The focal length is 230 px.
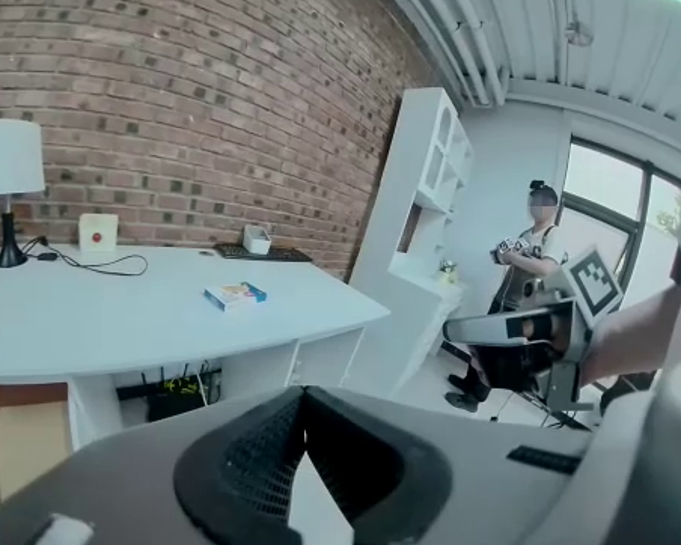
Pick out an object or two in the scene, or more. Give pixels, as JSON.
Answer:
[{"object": "window", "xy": [618, 203]}]

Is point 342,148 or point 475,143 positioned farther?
point 475,143

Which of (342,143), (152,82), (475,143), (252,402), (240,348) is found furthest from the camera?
(475,143)

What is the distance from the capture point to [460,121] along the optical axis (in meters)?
2.059

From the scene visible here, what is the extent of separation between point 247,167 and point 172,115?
0.354m

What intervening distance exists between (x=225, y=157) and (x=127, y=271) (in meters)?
0.559

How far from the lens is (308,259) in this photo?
1088mm

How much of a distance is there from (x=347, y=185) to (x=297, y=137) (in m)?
0.440

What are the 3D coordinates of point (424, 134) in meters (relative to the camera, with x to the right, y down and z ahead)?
(0.512, -0.802, 1.220)

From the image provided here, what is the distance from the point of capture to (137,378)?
0.676 metres

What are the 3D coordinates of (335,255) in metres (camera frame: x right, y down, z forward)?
(-0.032, -0.112, 1.463)

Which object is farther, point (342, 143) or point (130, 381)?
point (342, 143)

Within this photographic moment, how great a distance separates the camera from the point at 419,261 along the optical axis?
189.8 centimetres

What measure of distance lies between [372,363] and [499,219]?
1731 millimetres

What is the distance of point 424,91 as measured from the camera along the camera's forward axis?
1.187m

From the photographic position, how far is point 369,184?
144.8 cm

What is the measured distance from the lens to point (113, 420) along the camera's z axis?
43.1 cm

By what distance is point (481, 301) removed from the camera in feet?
6.732
